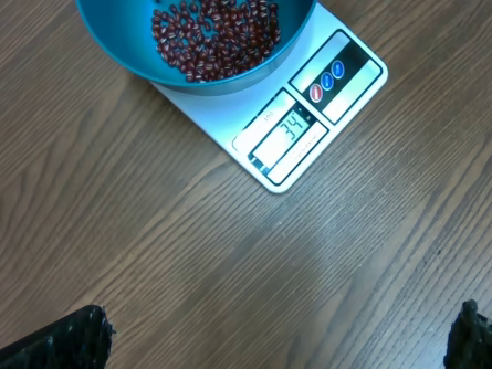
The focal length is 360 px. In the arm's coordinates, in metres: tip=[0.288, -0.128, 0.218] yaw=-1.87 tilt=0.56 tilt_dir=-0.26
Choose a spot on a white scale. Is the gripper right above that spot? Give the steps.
White scale: at (274, 123)
Spot straight below the gripper: (289, 264)
Offset right in the picture ~ -0.014 m
Offset up in the picture ~ 0.122 m
Picture right, in the arm's axes = (cos(yaw), sin(yaw)) = (cos(-1.87), sin(-1.87)) = (-0.295, -0.956)
Picture up, in the arm's axes = (-sin(yaw), cos(yaw)) = (0.956, -0.295)
Move = offset right * picture right + offset up * picture up = -0.014 * (-0.295, -0.956) + 0.122 * (0.956, -0.295) = (0.121, -0.023) m
Target = tip + move = (0.288, -0.128) + (0.121, -0.023) = (0.409, -0.151) m
Distance to move = sqrt(0.121**2 + (-0.023)**2) = 0.123 m
Lined up (within 0.02 m)? 0.123 >= 0.02, so no
